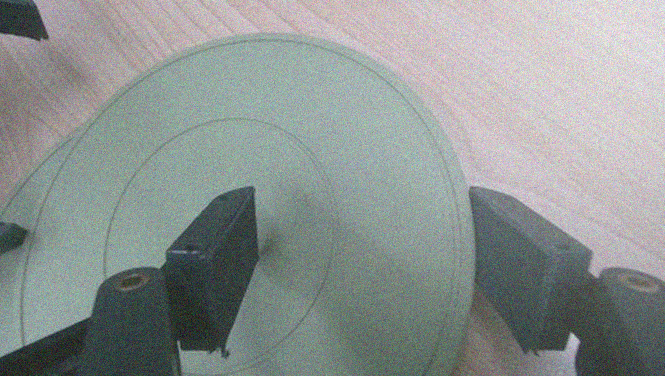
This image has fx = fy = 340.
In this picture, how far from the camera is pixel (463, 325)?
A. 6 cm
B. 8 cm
B
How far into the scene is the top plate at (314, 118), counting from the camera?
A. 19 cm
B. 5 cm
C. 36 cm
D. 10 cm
D
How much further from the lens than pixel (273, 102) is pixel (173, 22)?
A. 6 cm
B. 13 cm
A
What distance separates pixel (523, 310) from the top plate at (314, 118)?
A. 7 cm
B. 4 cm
A
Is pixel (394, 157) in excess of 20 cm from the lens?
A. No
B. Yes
A
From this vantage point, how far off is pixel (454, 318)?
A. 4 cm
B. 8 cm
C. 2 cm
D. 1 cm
B
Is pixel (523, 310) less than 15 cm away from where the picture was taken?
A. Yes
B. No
A
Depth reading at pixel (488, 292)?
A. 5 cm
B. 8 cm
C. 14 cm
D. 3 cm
B
